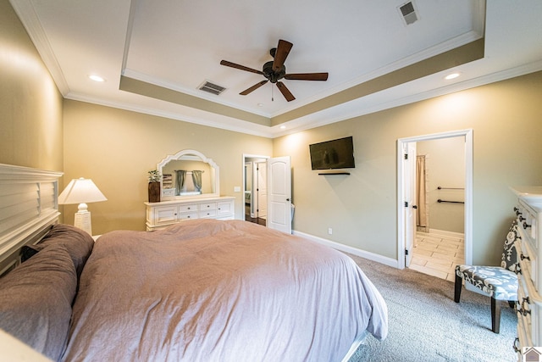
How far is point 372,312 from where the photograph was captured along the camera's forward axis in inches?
60.4

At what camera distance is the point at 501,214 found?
7.17ft

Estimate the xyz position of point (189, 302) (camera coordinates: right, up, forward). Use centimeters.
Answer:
(-42, -62, 95)

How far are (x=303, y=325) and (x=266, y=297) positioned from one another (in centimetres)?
34

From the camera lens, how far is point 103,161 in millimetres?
2850

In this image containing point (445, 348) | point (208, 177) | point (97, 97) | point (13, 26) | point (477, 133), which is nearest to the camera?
point (13, 26)

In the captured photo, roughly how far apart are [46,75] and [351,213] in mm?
4418

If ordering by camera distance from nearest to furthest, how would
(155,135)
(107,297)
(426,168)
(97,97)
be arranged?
(107,297) → (97,97) → (155,135) → (426,168)

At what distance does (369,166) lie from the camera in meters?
3.24

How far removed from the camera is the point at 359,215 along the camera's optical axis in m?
3.37

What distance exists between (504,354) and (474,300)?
2.56ft

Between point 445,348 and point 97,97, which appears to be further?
point 97,97

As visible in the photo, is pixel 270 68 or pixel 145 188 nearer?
pixel 270 68

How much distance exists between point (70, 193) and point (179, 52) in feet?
6.65

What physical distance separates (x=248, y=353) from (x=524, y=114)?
349 cm

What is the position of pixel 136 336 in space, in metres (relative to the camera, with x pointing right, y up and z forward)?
(-0.56, -0.65, 0.78)

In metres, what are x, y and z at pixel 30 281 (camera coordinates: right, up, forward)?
(-1.00, -0.41, 0.78)

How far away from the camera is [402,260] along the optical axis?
2.90 metres

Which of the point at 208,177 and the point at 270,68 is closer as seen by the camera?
the point at 270,68

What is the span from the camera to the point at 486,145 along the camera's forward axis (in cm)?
226

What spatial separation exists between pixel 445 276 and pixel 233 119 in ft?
14.2

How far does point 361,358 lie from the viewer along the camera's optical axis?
150cm

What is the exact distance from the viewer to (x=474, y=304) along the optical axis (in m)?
2.06
